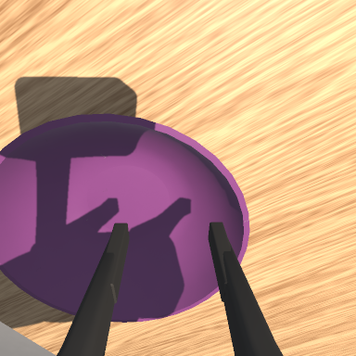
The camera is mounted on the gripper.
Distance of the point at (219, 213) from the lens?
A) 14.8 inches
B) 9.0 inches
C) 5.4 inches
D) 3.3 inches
C
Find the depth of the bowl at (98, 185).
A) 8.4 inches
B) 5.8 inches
B
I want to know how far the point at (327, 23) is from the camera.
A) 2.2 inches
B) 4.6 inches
B
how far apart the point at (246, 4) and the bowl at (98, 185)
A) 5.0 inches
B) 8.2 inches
A
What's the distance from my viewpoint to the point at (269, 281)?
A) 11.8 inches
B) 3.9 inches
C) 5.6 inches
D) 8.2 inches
D
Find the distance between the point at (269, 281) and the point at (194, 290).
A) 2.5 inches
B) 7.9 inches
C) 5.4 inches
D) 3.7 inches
D
